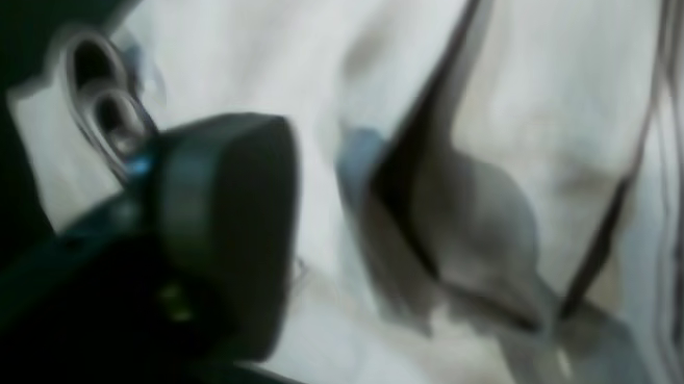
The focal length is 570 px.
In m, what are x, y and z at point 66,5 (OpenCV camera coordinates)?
(-0.132, -0.092, 0.320)

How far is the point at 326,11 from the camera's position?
0.145m

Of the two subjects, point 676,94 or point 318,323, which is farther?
point 318,323

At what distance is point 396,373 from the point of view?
0.553ft

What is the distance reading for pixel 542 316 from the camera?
0.117 m

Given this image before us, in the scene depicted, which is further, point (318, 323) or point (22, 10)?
point (22, 10)

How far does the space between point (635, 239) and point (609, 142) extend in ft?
0.063

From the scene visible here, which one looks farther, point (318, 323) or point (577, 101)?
point (318, 323)

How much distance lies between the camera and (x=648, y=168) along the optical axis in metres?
0.093

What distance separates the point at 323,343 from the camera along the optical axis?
0.653 feet

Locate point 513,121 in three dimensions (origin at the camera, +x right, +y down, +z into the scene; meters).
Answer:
(0.035, -0.014, 0.112)

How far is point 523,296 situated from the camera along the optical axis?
0.389 ft

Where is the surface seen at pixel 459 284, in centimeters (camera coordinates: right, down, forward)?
(2.6, 2.1, 12.6)

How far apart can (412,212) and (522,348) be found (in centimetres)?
4.0

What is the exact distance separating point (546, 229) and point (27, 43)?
37.1 centimetres

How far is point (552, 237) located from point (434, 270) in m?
0.026

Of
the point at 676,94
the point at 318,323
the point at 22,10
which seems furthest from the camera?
the point at 22,10

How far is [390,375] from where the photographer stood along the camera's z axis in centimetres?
17.2

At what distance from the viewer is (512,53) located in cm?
11.0

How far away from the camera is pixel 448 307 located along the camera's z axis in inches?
4.92

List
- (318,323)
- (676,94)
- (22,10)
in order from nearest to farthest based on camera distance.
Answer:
(676,94) → (318,323) → (22,10)

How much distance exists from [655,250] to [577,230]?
0.016 meters
